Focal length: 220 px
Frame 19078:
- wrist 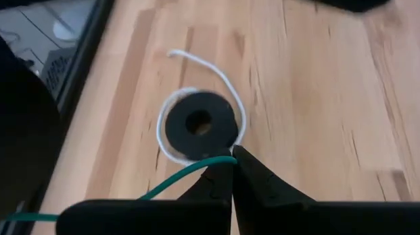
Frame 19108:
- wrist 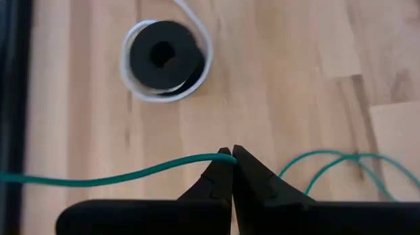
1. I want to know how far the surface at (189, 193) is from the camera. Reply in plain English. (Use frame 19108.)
The surface at (189, 193) appears at a camera distance of 6.2 centimeters.
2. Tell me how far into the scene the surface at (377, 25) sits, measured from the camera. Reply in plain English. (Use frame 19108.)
As far as I can tell, the surface at (377, 25) is 20.5 centimeters from the camera.
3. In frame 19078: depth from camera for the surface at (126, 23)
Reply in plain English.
From the lens, the surface at (126, 23) is about 33.9 centimeters away.
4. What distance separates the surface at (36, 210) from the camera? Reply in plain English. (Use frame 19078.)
From the lens, the surface at (36, 210) is about 23.6 centimeters away.
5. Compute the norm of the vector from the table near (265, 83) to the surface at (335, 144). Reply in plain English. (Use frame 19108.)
The Euclidean distance from the table near (265, 83) to the surface at (335, 144) measures 8.4 centimeters.
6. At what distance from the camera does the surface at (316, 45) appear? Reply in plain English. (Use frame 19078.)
The z-distance from the camera to the surface at (316, 45) is 25.5 centimeters.
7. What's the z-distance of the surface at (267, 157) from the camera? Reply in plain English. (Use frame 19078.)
The surface at (267, 157) sits 21.3 centimeters from the camera.
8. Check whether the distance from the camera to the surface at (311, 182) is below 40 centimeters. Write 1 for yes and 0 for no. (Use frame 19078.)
1
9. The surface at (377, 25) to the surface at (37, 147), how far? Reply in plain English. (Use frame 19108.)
Measured point to point, the surface at (377, 25) and the surface at (37, 147) are 37.4 centimeters apart.
